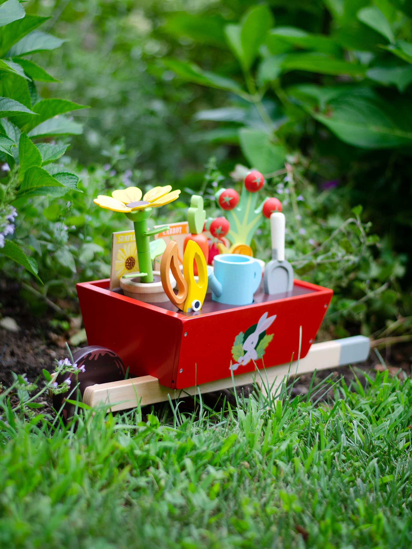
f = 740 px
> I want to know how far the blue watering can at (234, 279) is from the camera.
79.9 centimetres
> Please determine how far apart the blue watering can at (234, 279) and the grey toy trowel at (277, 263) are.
7.5 centimetres
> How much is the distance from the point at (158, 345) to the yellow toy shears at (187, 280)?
7.3 centimetres
